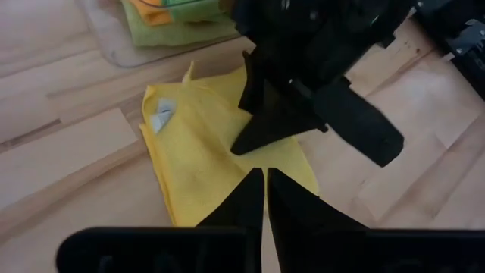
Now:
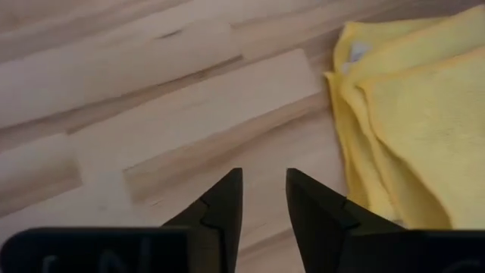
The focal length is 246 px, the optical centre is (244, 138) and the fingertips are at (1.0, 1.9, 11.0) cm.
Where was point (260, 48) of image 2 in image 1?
[77, 111]
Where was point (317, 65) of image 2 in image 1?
[133, 119]
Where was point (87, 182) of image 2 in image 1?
out of view
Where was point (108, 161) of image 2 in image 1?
out of view
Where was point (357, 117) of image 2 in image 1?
[161, 162]
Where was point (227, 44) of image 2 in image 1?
[45, 110]
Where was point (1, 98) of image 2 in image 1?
out of view
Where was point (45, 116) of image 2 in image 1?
out of view
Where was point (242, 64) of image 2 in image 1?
[59, 128]
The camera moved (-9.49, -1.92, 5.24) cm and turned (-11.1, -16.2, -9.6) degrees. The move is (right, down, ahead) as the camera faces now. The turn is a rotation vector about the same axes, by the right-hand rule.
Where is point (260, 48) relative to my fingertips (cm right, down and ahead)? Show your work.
In image 1: (77, 111)
Lens distortion: small
Corrected for the turn = (77, 111) rotated by (11.1, 16.2, 9.6) degrees = (169, 48)
Shift in x = 169 - 260 = -91 px
Pixels from centre = 169 - 244 = -75 px
Depth = (focal length × move right - pixels from centre × move ahead) / shift = (246 × (-9.49) - (-75) × 5.24) / (-91) = (-2334.54 - (-393)) / (-91) = -1941.54 / (-91) = 21.3 cm
Right of the camera = (x - centre x) × depth / focal length = (260 - 244) × 21.3 / 246 = 1.4 cm
Down from the camera = (y - centre y) × depth / focal length = (48 - 138) × 21.3 / 246 = -7.8 cm
Offset = (right, down, depth) - fingertips = (1.4, -7.8, 21.3) - (1.0, 1.9, 11.0) = (0.4, -9.7, 10.3) cm
Between the fingers? no
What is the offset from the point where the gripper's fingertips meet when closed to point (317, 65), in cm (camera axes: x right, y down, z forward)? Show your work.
In image 1: (133, 119)
Lens distortion: small
Corrected for the turn = (133, 119) rotated by (11.1, 16.2, 9.6) degrees = (215, 61)
Shift in x = 215 - 317 = -102 px
Pixels from centre = 215 - 244 = -29 px
Depth = (focal length × move right - pixels from centre × move ahead) / shift = (246 × (-9.49) - (-29) × 5.24) / (-102) = (-2334.54 - (-151.96)) / (-102) = -2182.58 / (-102) = 21.4 cm
Right of the camera = (x - centre x) × depth / focal length = (317 - 244) × 21.4 / 246 = 6.4 cm
Down from the camera = (y - centre y) × depth / focal length = (65 - 138) × 21.4 / 246 = -6.4 cm
Offset = (right, down, depth) - fingertips = (6.4, -6.4, 21.4) - (1.0, 1.9, 11.0) = (5.4, -8.3, 10.4) cm
Between the fingers? no
